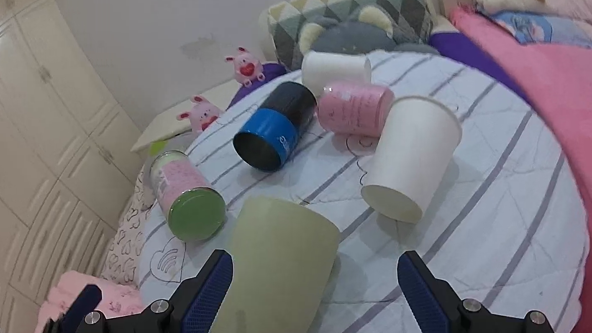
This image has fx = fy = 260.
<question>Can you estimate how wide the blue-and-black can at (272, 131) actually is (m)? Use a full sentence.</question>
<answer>The span of the blue-and-black can at (272, 131) from edge to edge is 0.061 m.</answer>
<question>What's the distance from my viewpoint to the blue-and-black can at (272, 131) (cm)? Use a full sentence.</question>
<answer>In this image, the depth of the blue-and-black can at (272, 131) is roughly 26.8 cm.</answer>
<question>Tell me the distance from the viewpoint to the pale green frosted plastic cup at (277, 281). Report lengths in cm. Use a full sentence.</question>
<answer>In this image, the depth of the pale green frosted plastic cup at (277, 281) is roughly 14.4 cm.</answer>
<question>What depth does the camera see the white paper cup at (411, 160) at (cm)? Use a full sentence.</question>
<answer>Measured from the camera, the white paper cup at (411, 160) is 17.4 cm away.</answer>
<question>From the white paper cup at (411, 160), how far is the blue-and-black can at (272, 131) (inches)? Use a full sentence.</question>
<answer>Measured in 3D, the distance from the white paper cup at (411, 160) to the blue-and-black can at (272, 131) is 6.0 in.</answer>
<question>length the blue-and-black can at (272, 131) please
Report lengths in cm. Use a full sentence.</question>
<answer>At full length, the blue-and-black can at (272, 131) measures close to 12.1 cm.</answer>
